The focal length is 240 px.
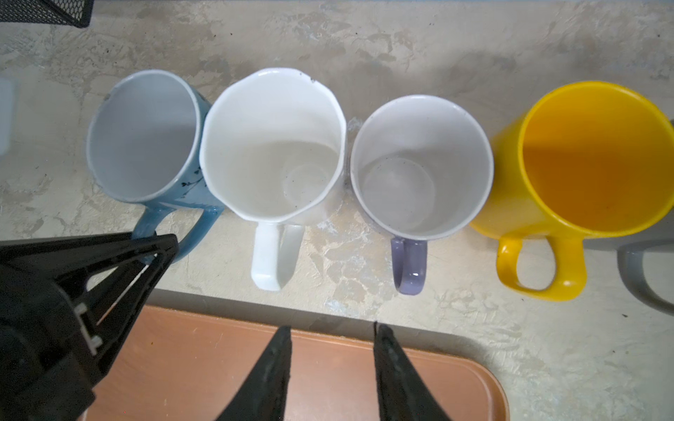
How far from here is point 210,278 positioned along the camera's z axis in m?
0.237

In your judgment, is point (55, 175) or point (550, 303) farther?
point (55, 175)

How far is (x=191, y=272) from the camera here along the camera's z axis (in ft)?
0.788

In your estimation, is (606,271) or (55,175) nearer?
(606,271)

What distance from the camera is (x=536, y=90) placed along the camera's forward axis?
0.233 meters

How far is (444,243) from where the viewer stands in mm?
220

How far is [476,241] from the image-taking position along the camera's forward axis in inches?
8.57

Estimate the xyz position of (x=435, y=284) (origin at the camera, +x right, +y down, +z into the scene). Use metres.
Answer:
(0.093, 0.065, 0.216)

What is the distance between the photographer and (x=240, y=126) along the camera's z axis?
6.01 inches

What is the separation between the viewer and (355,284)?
223 millimetres

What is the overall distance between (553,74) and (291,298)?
0.329 metres

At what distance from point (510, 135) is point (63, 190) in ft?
1.426

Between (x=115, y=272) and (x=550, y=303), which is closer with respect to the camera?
(x=115, y=272)

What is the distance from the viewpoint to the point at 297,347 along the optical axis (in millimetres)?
216

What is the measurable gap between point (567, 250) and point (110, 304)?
0.882 ft

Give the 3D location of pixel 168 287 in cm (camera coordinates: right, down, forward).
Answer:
(-16.7, 7.6, 24.0)

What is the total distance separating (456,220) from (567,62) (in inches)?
9.01
